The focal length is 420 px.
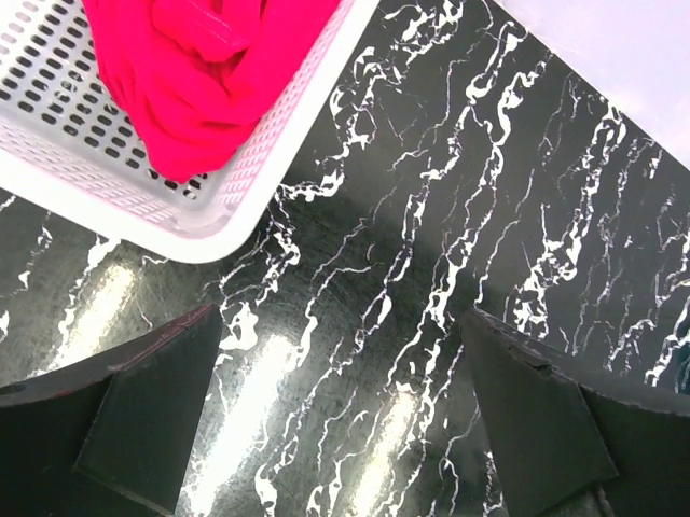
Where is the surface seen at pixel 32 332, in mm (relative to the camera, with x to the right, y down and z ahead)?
(-230, 51, 305)

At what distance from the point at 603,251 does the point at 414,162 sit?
25.8 cm

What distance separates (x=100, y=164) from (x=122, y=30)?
9.6 centimetres

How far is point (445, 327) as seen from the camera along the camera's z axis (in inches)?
16.32

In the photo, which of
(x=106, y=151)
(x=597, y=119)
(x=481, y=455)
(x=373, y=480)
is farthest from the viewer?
(x=597, y=119)

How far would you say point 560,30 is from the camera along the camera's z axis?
43.0 centimetres

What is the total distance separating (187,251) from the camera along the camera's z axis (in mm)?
240

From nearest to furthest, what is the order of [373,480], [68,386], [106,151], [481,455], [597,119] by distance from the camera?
1. [68,386]
2. [106,151]
3. [373,480]
4. [481,455]
5. [597,119]

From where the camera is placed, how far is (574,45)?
0.438m

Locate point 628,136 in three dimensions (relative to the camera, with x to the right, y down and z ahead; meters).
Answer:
(0.334, -0.150, 0.494)

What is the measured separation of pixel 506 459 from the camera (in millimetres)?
110

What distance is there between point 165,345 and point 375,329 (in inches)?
11.81

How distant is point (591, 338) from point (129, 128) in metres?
0.509

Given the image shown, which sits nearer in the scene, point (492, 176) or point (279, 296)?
point (279, 296)

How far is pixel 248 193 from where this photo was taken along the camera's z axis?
25.2 cm

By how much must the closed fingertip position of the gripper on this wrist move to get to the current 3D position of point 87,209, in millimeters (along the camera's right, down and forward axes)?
(-138, -48, 76)

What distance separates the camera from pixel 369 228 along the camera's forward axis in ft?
1.275

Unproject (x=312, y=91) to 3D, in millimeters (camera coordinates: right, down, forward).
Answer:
(-22, -108, 263)

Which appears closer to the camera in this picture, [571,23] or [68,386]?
[68,386]

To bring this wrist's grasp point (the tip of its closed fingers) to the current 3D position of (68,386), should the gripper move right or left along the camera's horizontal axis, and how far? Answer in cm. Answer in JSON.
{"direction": "left", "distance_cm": 4.8}

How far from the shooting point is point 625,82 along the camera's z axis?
45.2 cm

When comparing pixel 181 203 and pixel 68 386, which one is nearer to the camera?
pixel 68 386

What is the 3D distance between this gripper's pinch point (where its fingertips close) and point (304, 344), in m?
0.229

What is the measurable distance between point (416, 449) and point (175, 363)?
1.157 feet

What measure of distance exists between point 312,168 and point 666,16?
342mm

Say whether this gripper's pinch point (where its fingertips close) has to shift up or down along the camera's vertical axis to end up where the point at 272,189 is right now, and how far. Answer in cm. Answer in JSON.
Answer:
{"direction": "up", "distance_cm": 6.4}

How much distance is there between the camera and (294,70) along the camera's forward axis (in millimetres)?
309
